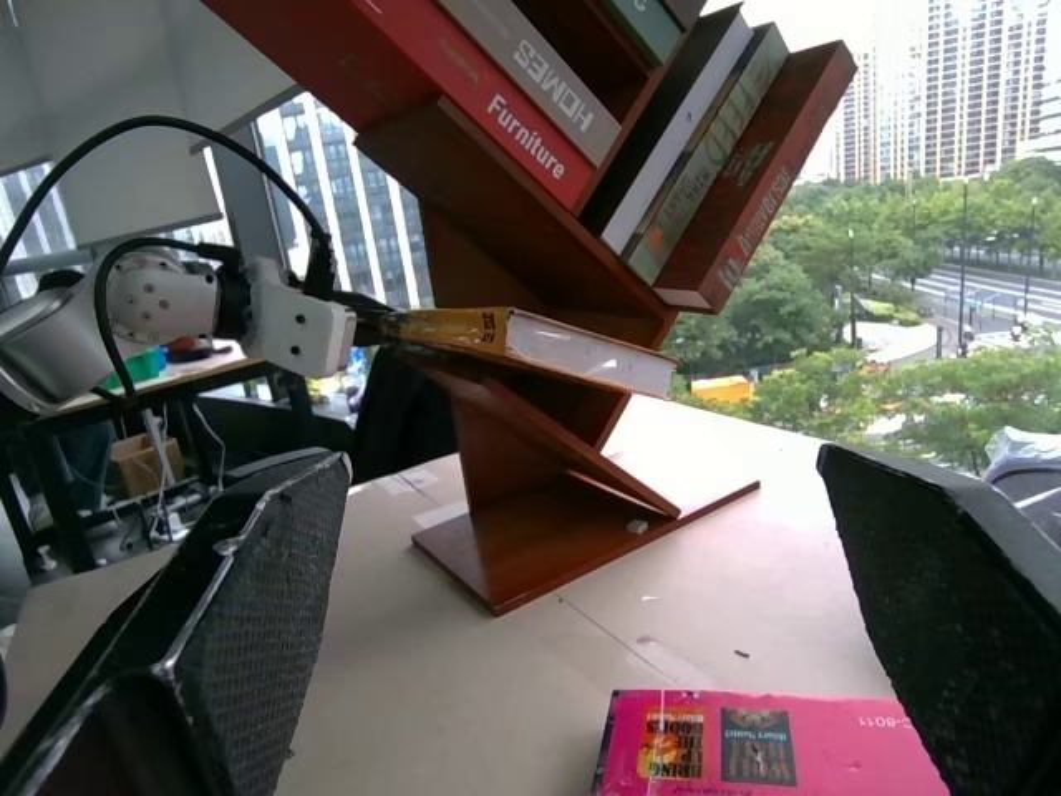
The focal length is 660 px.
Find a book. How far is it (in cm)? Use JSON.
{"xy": [705, 266], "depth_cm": 42.7}
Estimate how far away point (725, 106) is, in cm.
46.6
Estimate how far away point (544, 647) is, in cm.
40.7
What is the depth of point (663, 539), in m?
0.503
